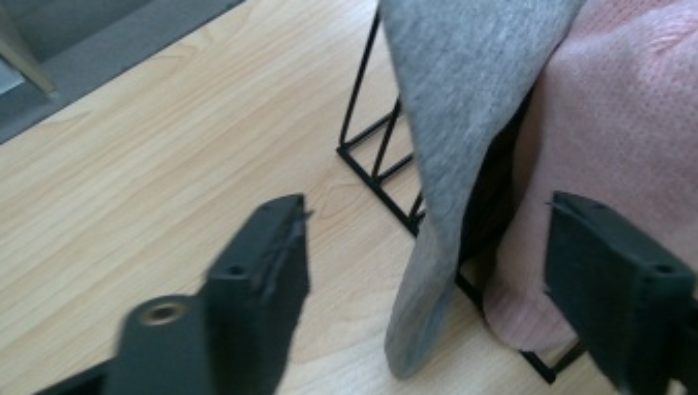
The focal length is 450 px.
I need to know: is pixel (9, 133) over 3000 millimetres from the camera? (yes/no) No.
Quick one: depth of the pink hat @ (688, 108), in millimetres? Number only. 75
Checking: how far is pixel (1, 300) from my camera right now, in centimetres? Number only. 24.9
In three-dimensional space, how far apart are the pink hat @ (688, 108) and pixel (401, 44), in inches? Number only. 2.1
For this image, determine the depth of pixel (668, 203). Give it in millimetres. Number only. 87
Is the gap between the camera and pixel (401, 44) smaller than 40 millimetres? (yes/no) No.
